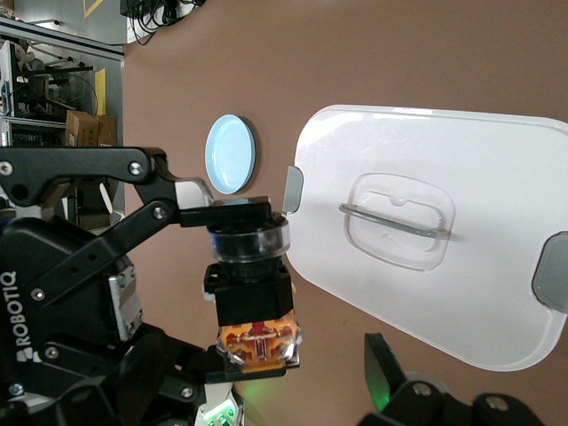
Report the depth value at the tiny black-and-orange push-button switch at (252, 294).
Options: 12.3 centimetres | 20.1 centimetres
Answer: 12.3 centimetres
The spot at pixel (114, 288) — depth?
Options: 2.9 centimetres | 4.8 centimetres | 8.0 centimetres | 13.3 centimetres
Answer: 13.3 centimetres
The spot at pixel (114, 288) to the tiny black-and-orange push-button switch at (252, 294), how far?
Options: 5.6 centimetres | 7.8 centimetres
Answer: 5.6 centimetres
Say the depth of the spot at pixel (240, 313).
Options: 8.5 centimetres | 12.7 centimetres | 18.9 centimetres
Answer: 12.7 centimetres
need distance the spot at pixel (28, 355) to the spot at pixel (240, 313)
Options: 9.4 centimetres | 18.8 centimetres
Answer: 9.4 centimetres
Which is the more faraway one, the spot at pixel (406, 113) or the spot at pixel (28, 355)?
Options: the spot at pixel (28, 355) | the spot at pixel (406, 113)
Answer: the spot at pixel (406, 113)
